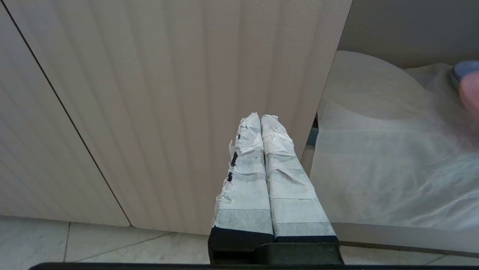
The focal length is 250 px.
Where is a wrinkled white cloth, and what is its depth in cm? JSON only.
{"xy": [394, 174], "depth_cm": 47.4}
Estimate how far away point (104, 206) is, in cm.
60.1
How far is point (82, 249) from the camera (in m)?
0.716
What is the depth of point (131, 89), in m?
0.357
